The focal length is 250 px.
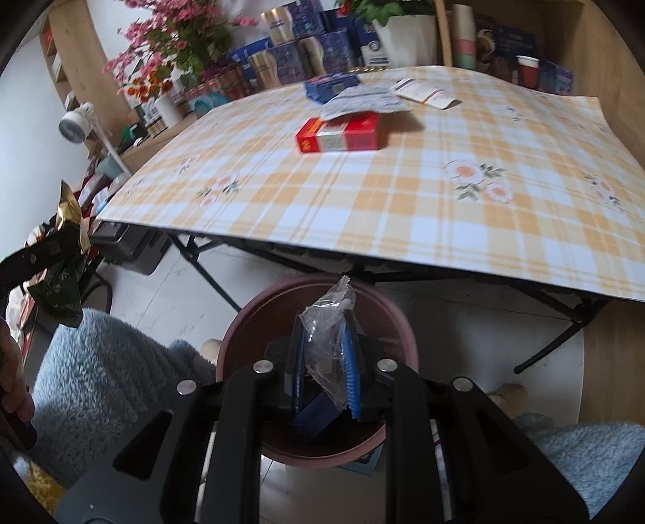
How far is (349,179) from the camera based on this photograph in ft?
0.713

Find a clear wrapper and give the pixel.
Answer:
[329,310]

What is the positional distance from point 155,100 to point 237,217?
4.245ft

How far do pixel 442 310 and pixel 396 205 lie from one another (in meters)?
0.527

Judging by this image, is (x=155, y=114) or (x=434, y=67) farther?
(x=155, y=114)

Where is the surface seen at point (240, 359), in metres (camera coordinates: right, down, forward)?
(-0.122, 0.150, 0.332)

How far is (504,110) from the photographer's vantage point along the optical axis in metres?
0.261

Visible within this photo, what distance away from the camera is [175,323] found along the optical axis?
31.29 inches

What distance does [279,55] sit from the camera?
659 millimetres

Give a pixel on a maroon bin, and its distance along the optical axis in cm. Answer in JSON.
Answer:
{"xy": [242, 334], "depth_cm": 34.0}

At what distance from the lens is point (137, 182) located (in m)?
0.441

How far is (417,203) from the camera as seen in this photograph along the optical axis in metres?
0.179

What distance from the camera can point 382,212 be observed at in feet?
0.599

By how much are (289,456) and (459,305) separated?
0.569m

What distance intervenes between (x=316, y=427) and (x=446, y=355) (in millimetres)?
394

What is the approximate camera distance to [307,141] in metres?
0.253

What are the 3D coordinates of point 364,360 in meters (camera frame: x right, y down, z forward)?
(0.015, 0.037, 0.085)

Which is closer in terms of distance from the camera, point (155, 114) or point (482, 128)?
point (482, 128)

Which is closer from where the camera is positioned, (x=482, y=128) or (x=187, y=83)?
(x=482, y=128)
